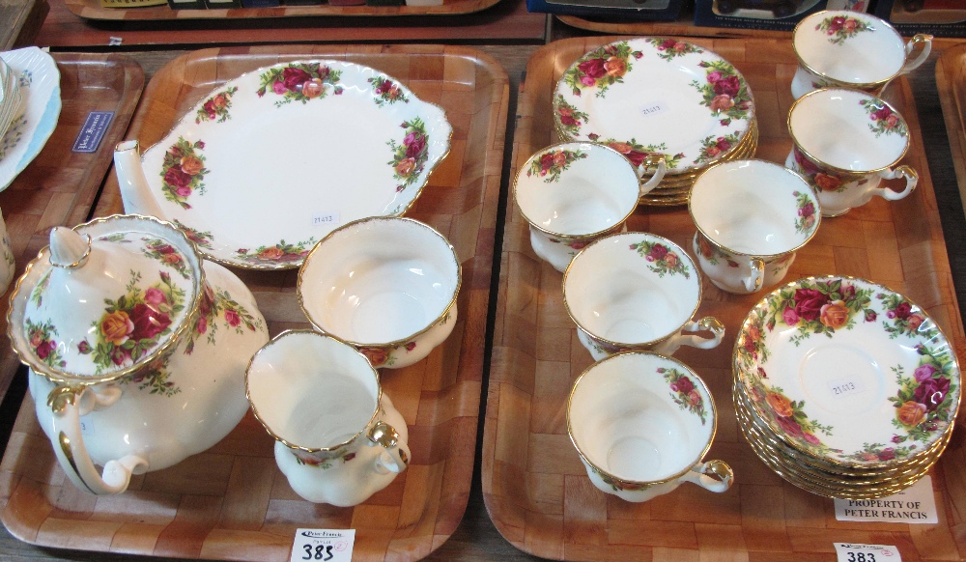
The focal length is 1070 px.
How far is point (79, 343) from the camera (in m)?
0.67
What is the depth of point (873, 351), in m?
0.78
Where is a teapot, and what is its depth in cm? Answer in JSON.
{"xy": [132, 347], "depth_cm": 67.2}
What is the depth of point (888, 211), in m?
0.89
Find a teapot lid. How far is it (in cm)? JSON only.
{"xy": [105, 298], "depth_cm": 66.7}
